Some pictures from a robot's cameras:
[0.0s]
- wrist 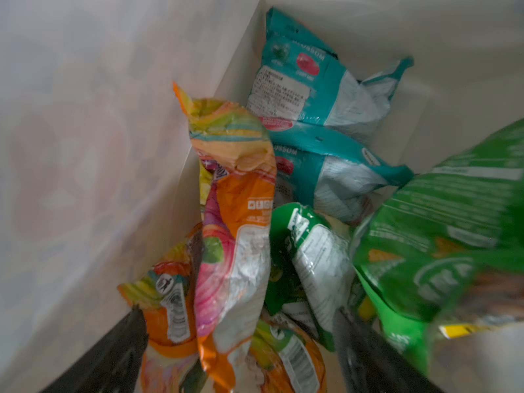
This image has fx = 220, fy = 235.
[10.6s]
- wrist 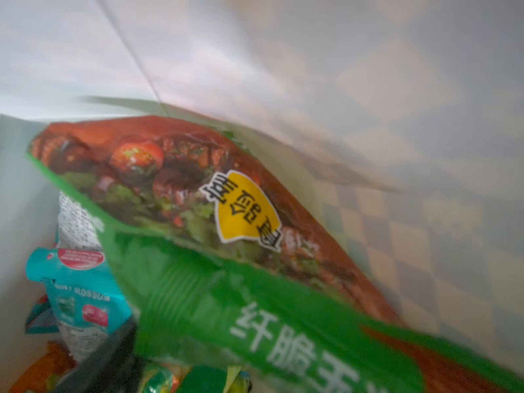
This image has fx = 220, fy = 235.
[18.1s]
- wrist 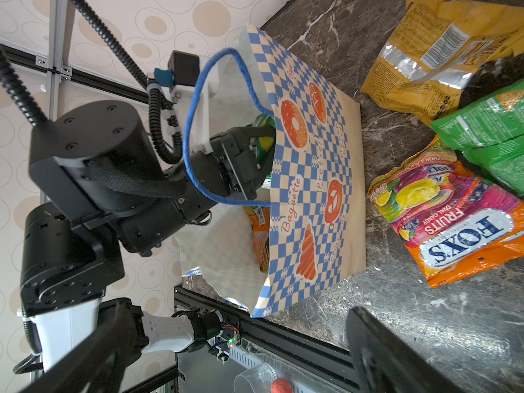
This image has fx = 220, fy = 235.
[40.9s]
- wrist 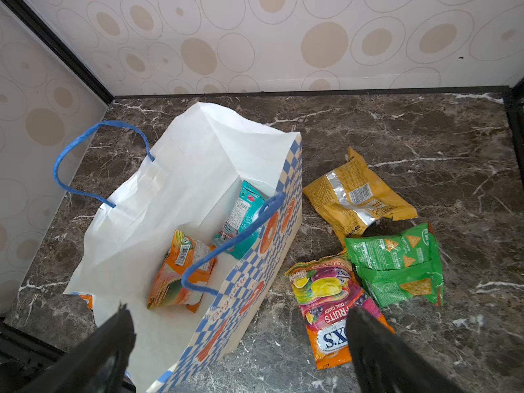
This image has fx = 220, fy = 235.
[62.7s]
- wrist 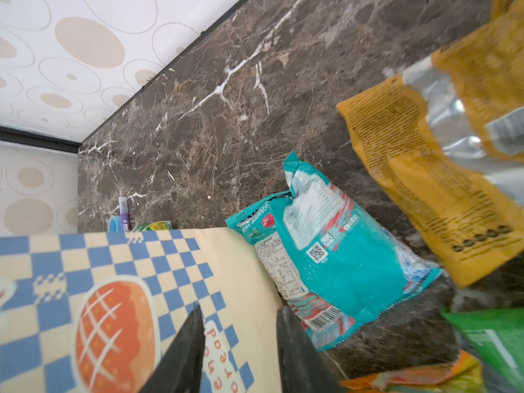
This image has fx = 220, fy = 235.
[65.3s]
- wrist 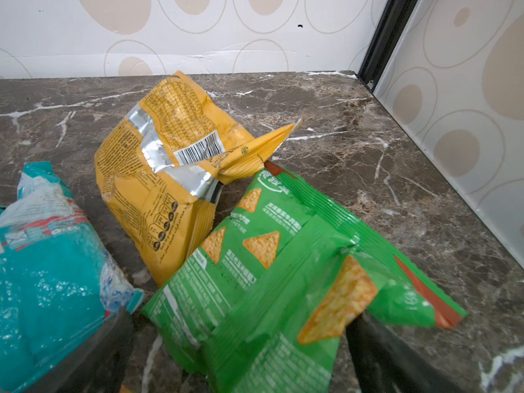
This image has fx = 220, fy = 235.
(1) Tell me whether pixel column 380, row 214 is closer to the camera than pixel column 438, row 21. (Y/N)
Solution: Y
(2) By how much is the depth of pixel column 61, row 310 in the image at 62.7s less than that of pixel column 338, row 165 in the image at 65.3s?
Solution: 16.5 cm
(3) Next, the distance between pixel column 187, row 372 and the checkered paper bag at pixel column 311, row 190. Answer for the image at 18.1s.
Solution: approx. 88.9 cm
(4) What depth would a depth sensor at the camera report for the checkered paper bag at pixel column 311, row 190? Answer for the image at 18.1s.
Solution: approx. 23.6 cm
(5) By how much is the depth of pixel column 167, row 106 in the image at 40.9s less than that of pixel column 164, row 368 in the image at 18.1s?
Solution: 14.5 cm
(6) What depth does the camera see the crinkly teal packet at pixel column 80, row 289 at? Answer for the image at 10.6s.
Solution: approx. 11.7 cm
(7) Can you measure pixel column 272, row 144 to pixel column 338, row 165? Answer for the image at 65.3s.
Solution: approx. 13.6 cm
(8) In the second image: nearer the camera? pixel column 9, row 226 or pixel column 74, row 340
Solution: pixel column 9, row 226
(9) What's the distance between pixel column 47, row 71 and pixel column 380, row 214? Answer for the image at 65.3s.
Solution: approx. 53.6 cm
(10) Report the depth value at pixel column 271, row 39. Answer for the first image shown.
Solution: approx. 16.3 cm
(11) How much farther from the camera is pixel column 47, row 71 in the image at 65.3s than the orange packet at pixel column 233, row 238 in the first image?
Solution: 24.0 cm
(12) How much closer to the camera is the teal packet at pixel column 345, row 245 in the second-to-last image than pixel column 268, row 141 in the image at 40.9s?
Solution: 10.5 cm
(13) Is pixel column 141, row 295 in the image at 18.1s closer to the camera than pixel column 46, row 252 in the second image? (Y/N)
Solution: N
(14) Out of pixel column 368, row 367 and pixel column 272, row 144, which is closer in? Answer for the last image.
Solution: pixel column 368, row 367
